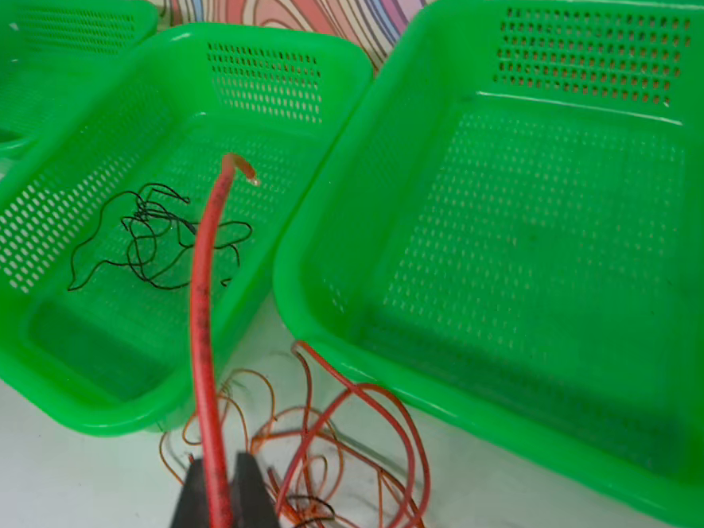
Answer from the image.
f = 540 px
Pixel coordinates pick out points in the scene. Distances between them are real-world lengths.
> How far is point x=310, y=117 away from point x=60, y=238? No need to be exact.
About 27 centimeters, straight-line.
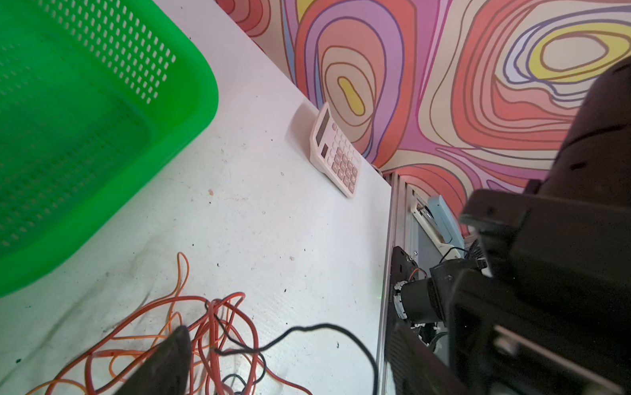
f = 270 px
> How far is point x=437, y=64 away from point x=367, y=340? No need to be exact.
About 46 centimeters, straight-line.
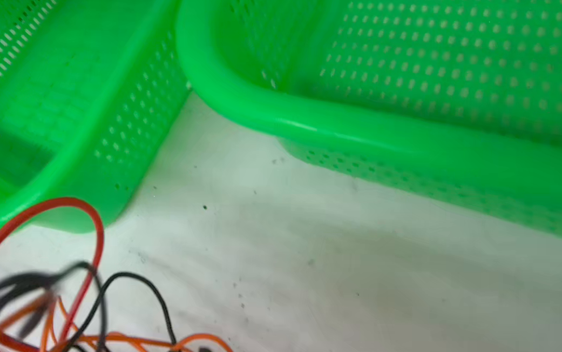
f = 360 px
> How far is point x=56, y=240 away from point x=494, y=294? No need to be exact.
About 25 centimeters, straight-line.
